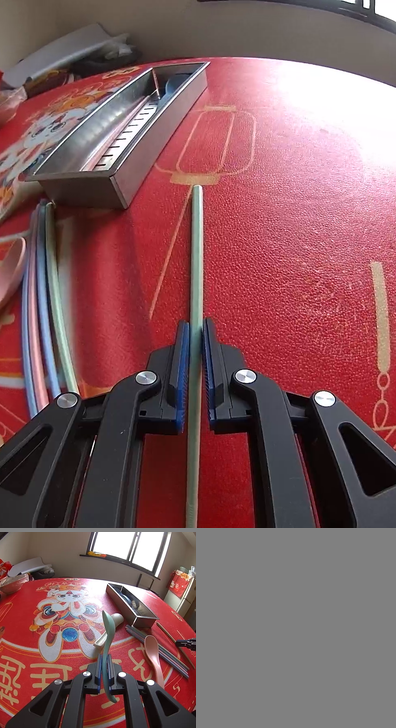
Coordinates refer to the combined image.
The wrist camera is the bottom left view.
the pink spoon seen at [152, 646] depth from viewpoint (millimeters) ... 177
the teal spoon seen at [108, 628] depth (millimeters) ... 133
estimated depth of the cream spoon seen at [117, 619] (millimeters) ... 223
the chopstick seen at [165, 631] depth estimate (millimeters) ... 262
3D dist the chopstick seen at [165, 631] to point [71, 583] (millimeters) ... 478
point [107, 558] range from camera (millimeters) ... 1022
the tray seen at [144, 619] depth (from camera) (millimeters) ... 224
